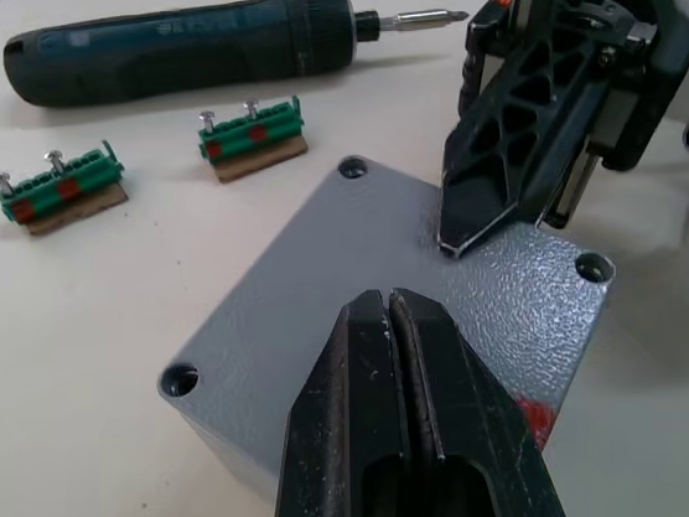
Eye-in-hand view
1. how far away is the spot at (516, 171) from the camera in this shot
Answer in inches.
It's 4.6in away.
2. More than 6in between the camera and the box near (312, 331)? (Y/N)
N
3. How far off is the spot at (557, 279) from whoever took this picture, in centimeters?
It's about 11.0cm away.
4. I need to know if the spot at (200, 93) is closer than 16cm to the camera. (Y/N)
N
